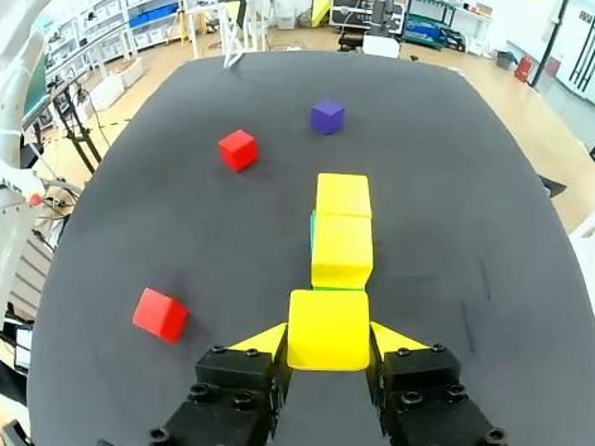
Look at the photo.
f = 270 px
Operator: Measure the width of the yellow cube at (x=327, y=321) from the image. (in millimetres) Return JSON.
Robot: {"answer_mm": 30}
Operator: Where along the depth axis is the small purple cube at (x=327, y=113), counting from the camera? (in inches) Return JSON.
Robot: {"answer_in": 11.9}
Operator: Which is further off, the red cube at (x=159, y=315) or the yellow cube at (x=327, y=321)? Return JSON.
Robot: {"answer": "red cube"}
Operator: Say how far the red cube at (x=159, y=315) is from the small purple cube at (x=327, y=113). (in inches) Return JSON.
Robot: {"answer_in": 10.9}
